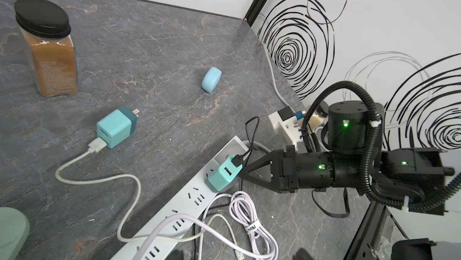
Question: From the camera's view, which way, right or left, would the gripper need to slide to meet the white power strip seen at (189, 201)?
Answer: Left

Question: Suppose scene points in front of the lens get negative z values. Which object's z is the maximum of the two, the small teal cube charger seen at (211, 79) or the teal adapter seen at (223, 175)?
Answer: The teal adapter

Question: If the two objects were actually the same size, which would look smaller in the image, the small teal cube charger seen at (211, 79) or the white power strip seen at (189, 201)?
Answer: The small teal cube charger

